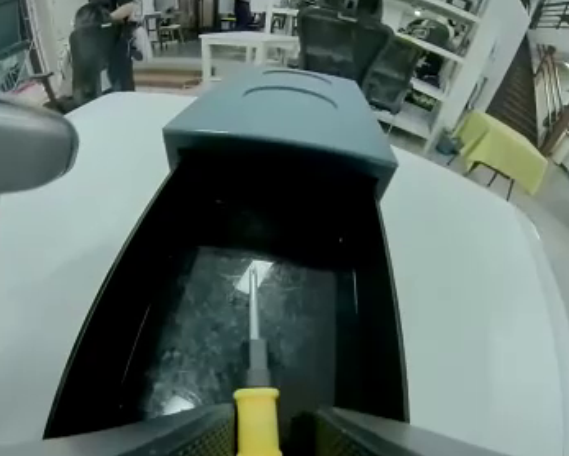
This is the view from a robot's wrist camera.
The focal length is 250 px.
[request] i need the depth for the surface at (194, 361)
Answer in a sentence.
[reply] From where the picture was taken, the surface at (194, 361) is about 11.4 cm away.
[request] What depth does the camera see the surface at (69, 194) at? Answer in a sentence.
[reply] Seen from the camera, the surface at (69, 194) lies at a depth of 21.6 cm.
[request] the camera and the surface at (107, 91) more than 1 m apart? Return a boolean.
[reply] true
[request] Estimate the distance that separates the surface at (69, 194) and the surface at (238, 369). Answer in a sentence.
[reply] The segment joining the surface at (69, 194) and the surface at (238, 369) has a length of 25.3 cm.
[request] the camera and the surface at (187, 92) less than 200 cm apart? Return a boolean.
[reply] false
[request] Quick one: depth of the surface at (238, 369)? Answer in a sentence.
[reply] The camera sees the surface at (238, 369) at a depth of 11.4 cm.
